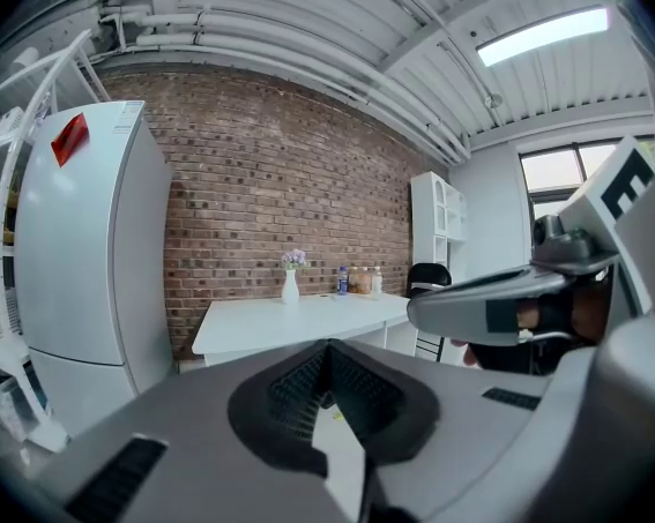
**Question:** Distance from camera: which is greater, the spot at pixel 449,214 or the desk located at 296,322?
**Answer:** Of the spot at pixel 449,214 and the desk located at 296,322, the one with the larger depth is the spot at pixel 449,214.

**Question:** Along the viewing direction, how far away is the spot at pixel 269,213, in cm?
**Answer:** Relative to the camera, the spot at pixel 269,213 sits at a depth of 109.6 cm.

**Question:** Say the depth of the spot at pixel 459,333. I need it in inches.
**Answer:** The spot at pixel 459,333 sits 3.6 in from the camera.

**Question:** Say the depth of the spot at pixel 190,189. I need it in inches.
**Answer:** Seen from the camera, the spot at pixel 190,189 lies at a depth of 33.4 in.

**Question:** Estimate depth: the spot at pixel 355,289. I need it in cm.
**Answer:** The depth of the spot at pixel 355,289 is 133.2 cm.

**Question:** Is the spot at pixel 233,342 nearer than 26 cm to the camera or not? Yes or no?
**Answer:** No

